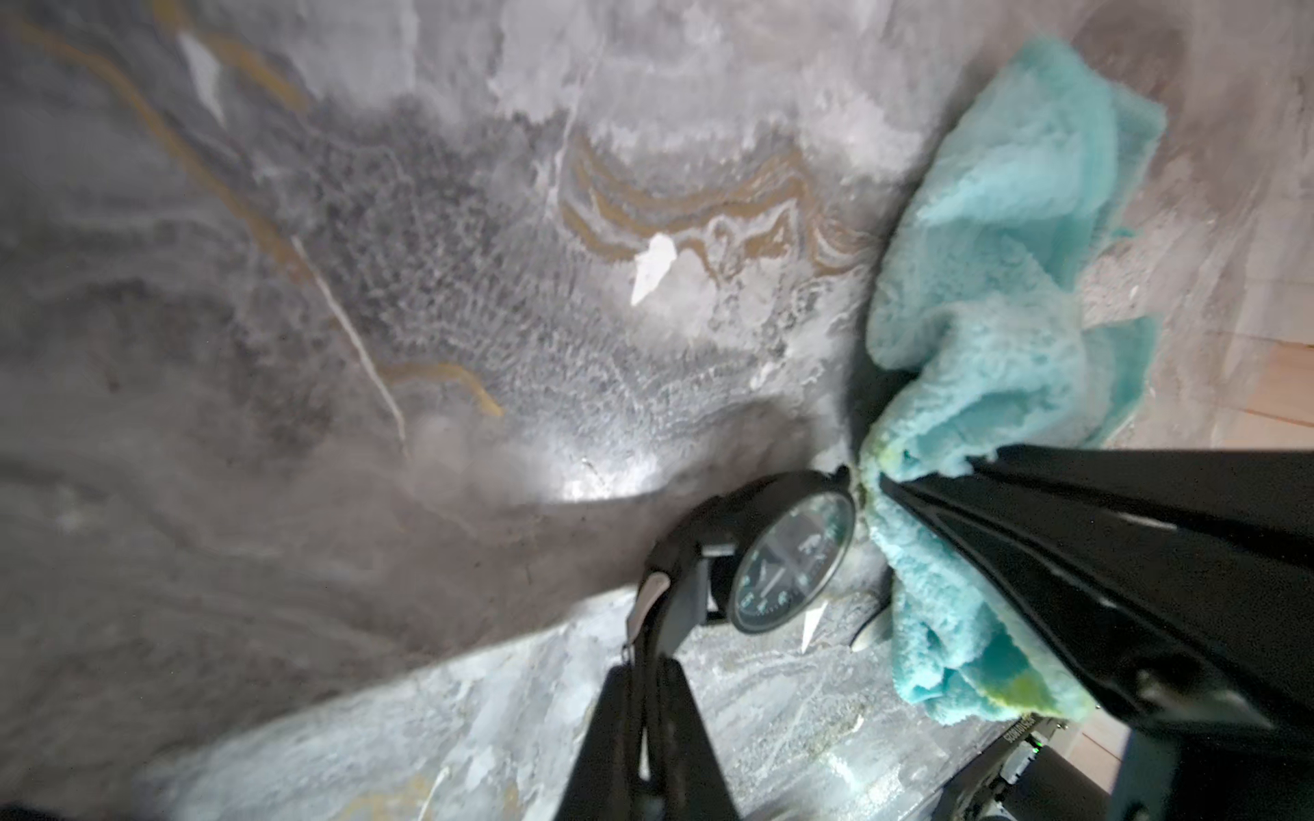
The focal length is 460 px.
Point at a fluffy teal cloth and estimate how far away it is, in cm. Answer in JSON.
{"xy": [1037, 169], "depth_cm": 10.6}
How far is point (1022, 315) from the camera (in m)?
0.105
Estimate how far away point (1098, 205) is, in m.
0.117
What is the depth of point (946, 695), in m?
0.154
